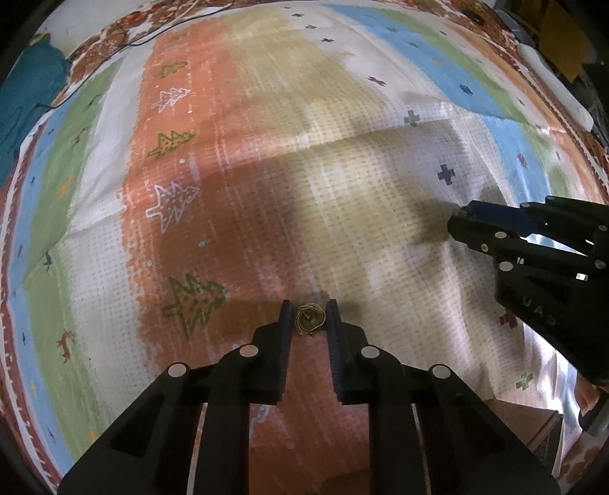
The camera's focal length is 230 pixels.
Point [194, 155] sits 14.3 cm from the camera.
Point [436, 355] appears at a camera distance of 11.6 cm.
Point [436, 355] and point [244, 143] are 18.7 cm apart.
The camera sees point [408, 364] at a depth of 11.5 cm.
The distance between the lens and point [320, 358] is 11.5 cm.
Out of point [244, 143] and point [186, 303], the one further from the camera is point [244, 143].
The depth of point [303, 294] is 12.4 cm.
